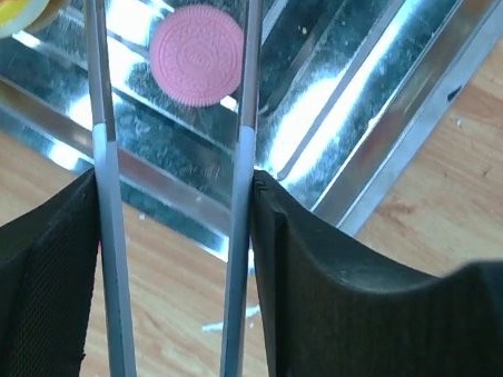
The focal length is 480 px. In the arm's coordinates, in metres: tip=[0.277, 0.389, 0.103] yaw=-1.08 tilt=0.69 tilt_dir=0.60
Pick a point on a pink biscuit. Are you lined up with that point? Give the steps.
Pink biscuit: at (196, 55)
Where the gripper would land if lowered straight down: (203, 130)
Error right in the picture ≈ -0.002 m
Error up in the picture ≈ 0.036 m
Picture right, in the arm's axes = (cos(yaw), sin(yaw)) = (cos(-1.08), sin(-1.08)) = (0.471, -0.882)
Picture up, in the arm's axes = (-sin(yaw), cos(yaw)) = (0.882, 0.471)
Move = error right · picture right + error up · picture up = -0.002 · (0.471, -0.882) + 0.036 · (0.882, 0.471) = (0.031, 0.019) m
Goal = tip + move = (0.277, 0.389) + (0.031, 0.019) = (0.308, 0.408) m
Distance to move = √(0.031² + 0.019²) = 0.036 m
Lined up (within 0.02 m)? 0.036 ≥ 0.02, so no
